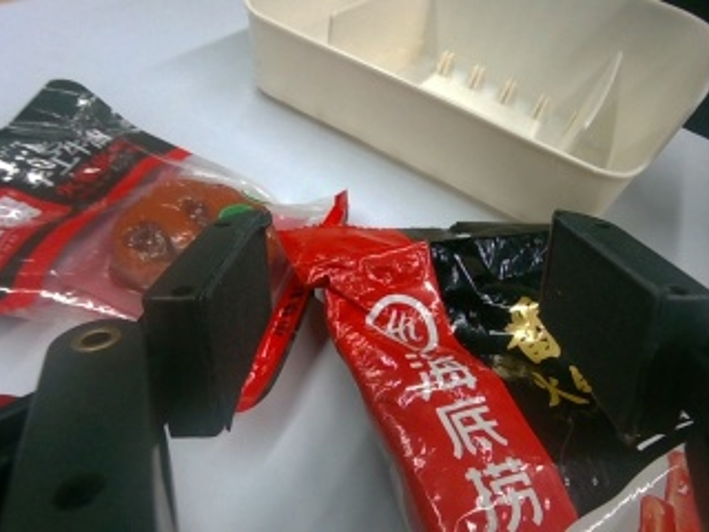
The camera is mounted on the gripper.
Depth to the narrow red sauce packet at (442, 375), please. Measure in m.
About 0.150 metres
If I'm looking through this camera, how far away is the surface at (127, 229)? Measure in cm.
About 18.0 centimetres
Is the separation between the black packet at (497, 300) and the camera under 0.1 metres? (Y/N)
N
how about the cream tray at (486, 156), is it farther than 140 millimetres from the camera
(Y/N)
Y
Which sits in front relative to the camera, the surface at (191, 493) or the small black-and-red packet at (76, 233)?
The surface at (191, 493)
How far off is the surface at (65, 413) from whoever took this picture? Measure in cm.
About 6.3 centimetres
